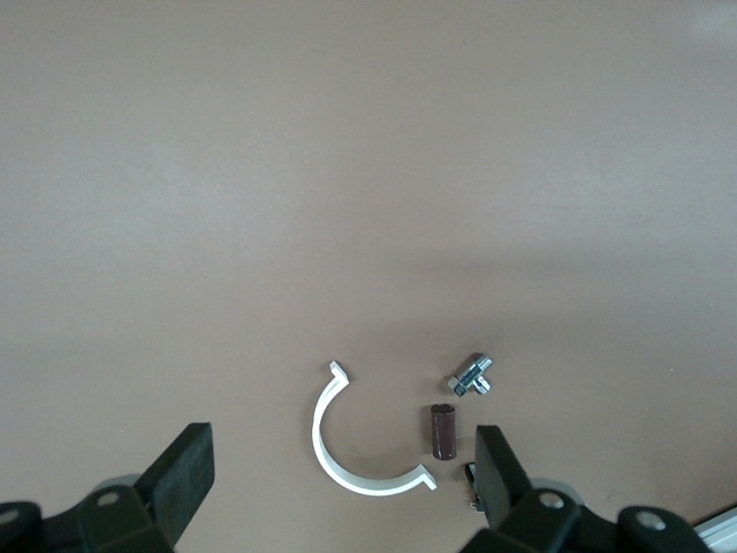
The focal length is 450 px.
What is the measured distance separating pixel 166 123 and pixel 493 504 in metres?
0.515

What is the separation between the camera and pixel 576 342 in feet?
1.842

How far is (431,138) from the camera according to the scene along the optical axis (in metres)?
0.521

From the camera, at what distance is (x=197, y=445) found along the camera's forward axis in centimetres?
13.7

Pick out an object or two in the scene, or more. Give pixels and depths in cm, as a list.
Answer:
- white C-shaped clip [336,470]: 54.3 cm
- dark brown stub [443,430]: 53.8 cm
- small metal fitting [472,376]: 53.8 cm

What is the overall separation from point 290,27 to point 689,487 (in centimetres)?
77.2

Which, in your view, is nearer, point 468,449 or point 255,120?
point 255,120

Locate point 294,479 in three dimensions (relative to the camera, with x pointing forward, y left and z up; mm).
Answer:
(555, 97, -248)

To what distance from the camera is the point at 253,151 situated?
1.667 feet

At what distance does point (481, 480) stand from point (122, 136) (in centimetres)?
52.6

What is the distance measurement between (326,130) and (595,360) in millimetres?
438

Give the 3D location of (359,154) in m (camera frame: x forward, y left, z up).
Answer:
(0.517, 0.014, 0.146)

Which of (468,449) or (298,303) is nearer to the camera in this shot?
(298,303)

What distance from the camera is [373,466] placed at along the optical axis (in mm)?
561

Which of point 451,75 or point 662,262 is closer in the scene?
point 451,75

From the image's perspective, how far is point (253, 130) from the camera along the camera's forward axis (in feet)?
1.659

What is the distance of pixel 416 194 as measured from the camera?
52.7 cm

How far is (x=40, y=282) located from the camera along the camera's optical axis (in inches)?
20.01
